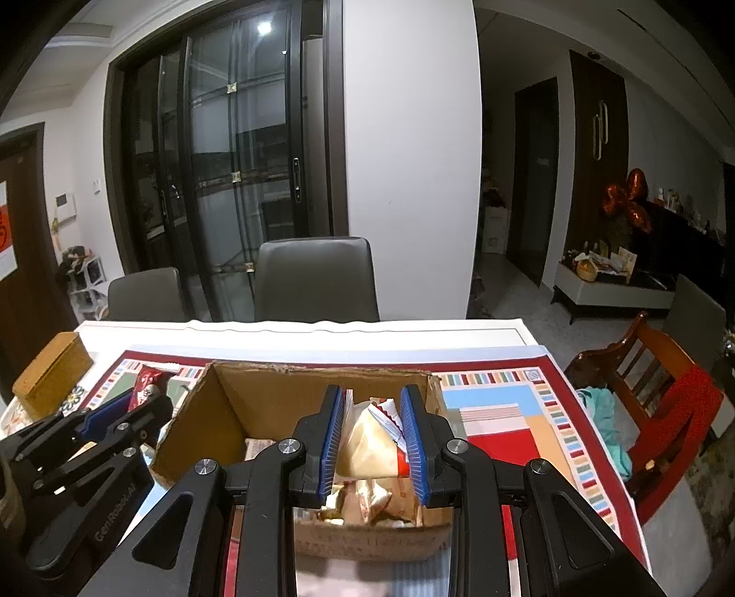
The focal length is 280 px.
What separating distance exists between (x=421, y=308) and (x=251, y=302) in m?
0.993

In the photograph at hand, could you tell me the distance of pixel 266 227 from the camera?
1.351 meters

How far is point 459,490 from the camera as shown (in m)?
0.061

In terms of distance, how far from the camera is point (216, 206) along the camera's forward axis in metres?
1.284

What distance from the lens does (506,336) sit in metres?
0.549

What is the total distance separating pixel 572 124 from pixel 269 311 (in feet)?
8.221

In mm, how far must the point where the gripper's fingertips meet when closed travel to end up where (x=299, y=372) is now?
149

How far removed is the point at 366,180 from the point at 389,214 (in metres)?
0.182

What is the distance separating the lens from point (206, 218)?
4.339 ft

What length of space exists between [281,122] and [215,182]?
0.471 metres

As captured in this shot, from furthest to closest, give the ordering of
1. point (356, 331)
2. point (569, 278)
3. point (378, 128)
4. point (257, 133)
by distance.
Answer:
point (569, 278), point (257, 133), point (378, 128), point (356, 331)

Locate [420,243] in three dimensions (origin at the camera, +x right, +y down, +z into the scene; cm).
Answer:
(22.0, -33.2, 124.8)

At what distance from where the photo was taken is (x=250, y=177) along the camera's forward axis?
1.209 m

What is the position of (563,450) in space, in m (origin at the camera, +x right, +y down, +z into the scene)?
(0.270, 0.189, 0.299)

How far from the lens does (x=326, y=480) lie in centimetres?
6.8

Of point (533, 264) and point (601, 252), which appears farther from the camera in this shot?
point (533, 264)

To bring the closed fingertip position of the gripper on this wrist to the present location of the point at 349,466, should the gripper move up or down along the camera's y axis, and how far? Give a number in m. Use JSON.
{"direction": "down", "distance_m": 0.025}

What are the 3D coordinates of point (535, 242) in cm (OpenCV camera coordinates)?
(166.9, -75.4, 247.7)

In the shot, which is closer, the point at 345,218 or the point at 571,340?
the point at 345,218

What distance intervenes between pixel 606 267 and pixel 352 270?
2.066 meters

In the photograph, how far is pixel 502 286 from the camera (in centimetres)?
244.6

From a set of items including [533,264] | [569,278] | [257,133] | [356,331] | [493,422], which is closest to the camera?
[493,422]

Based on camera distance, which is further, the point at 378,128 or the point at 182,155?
the point at 182,155

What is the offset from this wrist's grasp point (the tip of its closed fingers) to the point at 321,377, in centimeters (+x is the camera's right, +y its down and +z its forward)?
(-4.8, 2.1, 13.0)

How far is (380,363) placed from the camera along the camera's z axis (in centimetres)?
49.2

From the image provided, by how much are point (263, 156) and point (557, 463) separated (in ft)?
4.997

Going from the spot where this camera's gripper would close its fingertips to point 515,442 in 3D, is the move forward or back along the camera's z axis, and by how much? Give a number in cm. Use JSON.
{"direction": "forward", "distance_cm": 19.8}
